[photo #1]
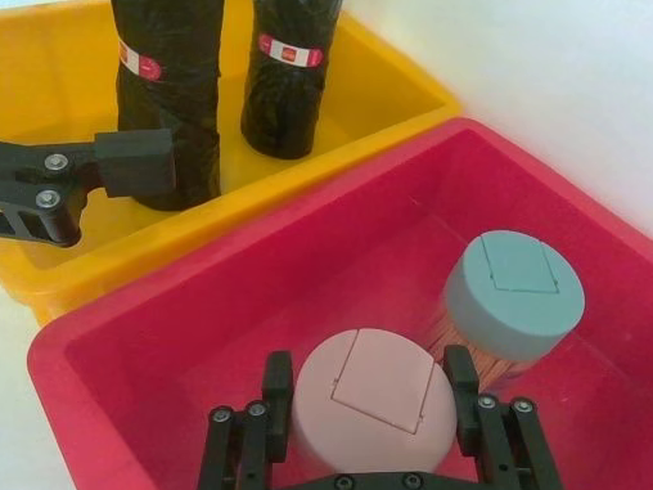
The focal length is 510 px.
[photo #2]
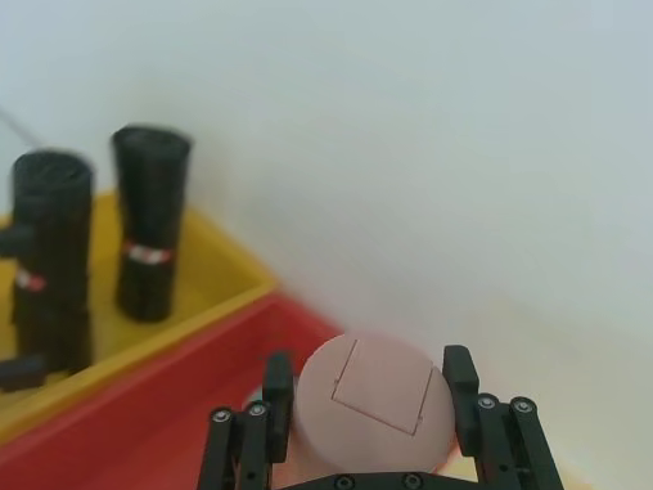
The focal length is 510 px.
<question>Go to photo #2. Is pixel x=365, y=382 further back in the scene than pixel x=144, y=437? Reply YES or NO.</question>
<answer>NO</answer>
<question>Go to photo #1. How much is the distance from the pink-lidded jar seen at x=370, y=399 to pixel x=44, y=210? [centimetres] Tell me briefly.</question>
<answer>Best guess: 9.1 cm.</answer>
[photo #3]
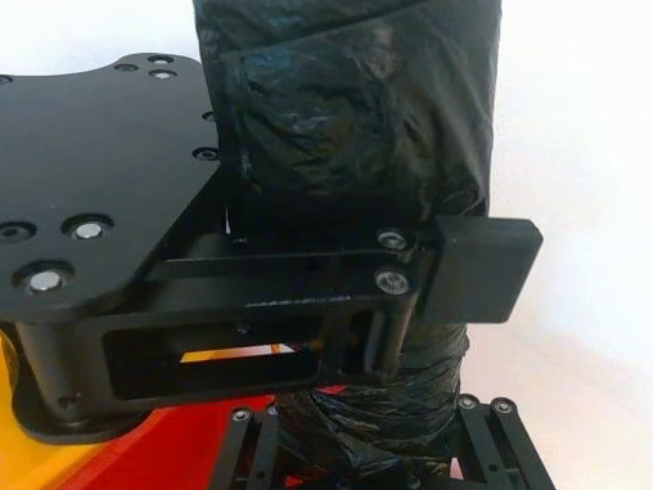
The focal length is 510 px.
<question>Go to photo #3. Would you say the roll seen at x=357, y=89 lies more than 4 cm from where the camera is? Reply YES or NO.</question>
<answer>YES</answer>
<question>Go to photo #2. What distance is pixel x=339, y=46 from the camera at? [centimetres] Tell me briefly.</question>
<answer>Estimated at 32.1 cm.</answer>
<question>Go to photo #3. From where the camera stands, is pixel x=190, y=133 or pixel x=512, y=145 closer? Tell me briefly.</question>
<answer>It's pixel x=190, y=133.</answer>
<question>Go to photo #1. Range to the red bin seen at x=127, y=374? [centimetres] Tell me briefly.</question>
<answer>It's about 19.1 cm away.</answer>
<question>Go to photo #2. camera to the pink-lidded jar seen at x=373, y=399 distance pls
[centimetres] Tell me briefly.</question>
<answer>Around 13.5 cm.</answer>
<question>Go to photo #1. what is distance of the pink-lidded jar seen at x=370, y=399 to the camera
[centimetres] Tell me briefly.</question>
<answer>Maybe 13.3 cm.</answer>
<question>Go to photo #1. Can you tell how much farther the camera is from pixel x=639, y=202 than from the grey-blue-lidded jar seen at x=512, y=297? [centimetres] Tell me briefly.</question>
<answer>Something like 7.8 cm.</answer>
